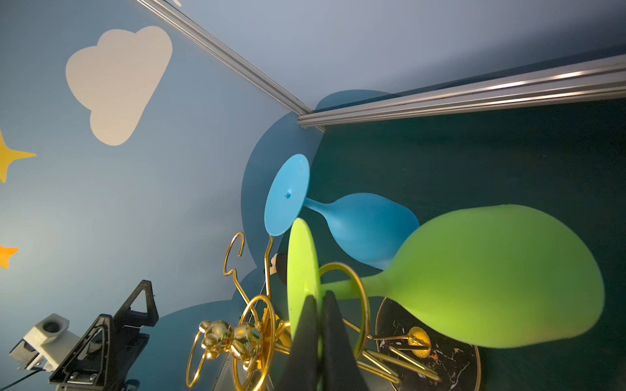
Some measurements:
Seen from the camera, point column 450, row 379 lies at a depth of twenty-nine centimetres.
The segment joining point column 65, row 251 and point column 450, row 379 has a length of eighty-five centimetres.
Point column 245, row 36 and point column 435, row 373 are seventy-two centimetres apart.
